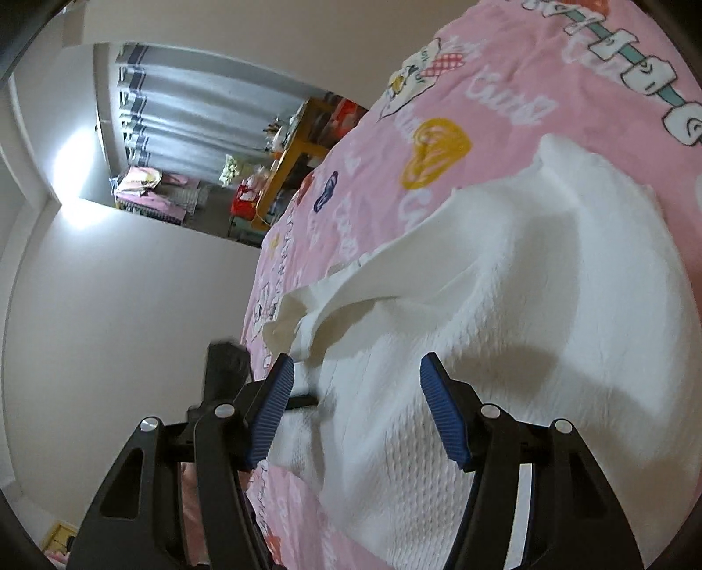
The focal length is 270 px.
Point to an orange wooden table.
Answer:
(299, 158)

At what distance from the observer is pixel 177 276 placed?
1.683 metres

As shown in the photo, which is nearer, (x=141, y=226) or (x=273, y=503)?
(x=273, y=503)

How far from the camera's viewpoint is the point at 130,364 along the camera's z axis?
1.334 m

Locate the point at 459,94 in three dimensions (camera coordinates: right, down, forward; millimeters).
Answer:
(148, -269, 278)

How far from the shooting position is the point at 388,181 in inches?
15.80

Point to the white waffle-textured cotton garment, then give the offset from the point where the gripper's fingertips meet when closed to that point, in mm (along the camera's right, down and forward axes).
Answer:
(518, 333), offset (113, -7, 29)

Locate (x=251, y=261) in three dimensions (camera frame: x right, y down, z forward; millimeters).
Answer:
(-789, -232, 2034)

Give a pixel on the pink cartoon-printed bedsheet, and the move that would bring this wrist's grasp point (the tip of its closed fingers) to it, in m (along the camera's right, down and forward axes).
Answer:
(483, 101), offset (0.159, -0.267, 0.111)

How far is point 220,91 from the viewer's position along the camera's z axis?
1429 millimetres

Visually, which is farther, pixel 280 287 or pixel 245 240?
pixel 245 240

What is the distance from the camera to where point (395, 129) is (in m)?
0.418

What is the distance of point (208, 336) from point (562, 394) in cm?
199.1

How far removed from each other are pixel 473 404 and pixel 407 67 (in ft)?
1.979

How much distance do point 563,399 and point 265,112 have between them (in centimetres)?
222.6

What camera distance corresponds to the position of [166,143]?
6.022 ft

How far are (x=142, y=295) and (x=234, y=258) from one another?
0.784 metres

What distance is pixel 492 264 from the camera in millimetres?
184

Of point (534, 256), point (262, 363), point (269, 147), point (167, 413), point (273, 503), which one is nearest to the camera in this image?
point (534, 256)

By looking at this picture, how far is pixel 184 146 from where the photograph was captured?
6.242 ft
